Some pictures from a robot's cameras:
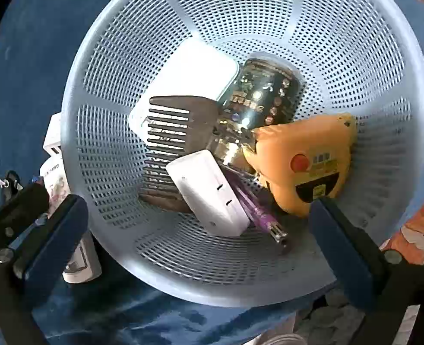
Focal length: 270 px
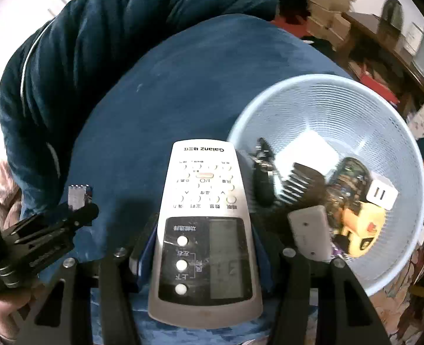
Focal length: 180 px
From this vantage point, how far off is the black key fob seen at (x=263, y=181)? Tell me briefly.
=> 19.4 cm.
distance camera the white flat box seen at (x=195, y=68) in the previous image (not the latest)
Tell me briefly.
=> 19.8 cm, roughly.
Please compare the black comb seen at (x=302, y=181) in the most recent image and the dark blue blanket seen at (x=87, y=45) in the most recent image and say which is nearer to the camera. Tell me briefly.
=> The black comb is closest.
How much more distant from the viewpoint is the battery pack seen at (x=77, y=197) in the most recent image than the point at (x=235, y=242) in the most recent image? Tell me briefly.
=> 7.1 cm behind.
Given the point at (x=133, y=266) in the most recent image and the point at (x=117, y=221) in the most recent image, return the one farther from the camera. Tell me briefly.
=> The point at (x=117, y=221) in the most recent image, it's more distant.
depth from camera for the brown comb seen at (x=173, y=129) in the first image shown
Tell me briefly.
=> That's 19.0 cm.
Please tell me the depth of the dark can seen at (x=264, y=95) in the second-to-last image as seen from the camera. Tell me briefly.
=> That's 16.1 cm.
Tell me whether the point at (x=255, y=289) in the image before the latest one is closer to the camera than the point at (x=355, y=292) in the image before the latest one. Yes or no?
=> No.
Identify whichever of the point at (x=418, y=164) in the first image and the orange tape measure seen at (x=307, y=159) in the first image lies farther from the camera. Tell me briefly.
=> The farther one is the orange tape measure seen at (x=307, y=159) in the first image.
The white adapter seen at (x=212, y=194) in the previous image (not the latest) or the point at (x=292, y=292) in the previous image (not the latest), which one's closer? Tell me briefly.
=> The point at (x=292, y=292) in the previous image (not the latest), it seems.
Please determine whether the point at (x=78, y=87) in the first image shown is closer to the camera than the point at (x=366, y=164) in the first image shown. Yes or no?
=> No.
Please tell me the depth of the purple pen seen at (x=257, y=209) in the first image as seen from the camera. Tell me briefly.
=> The depth is 17.0 cm.
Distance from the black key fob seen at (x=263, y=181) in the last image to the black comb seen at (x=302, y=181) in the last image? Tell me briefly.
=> Roughly 4.3 cm in a straight line.
